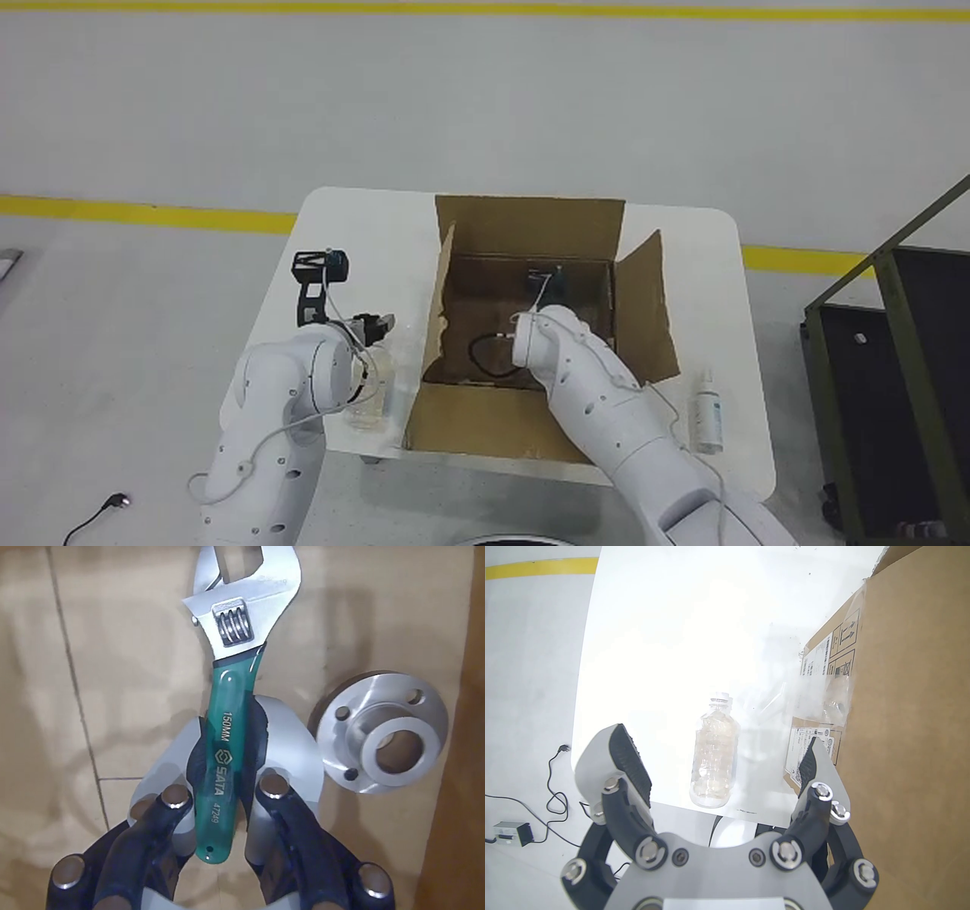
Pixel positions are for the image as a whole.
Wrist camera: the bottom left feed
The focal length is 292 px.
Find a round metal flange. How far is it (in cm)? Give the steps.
Position in the image: (365, 714)
Opposite edges: (366, 676), (400, 786)
Size in the image = √((400 - 366)² + (786 - 676)²) = 115 px
True size ≈ 4.6 cm
Depth = focal length · true size / size in the image = 292 · 4.6 / 115 = 11.7 cm
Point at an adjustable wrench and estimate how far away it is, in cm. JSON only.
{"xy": [239, 606], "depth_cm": 10.9}
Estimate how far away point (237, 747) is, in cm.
12.0
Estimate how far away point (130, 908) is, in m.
0.06
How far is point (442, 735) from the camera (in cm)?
11.7
